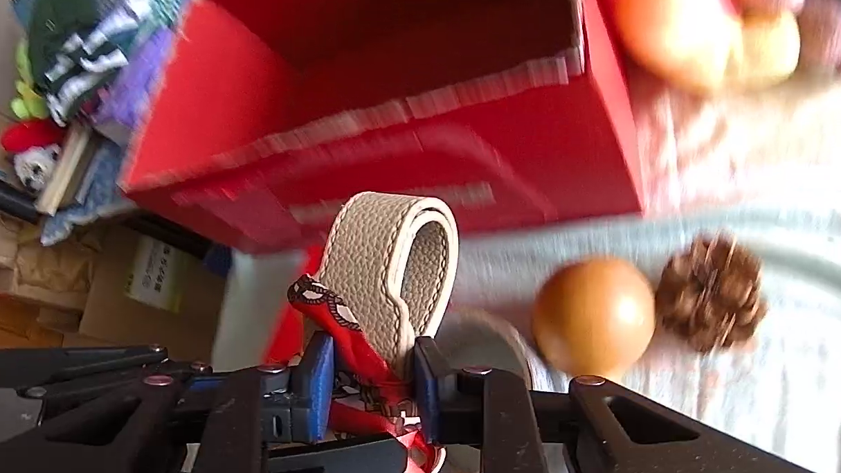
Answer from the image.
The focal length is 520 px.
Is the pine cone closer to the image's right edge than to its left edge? Yes
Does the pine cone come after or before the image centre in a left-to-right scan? After
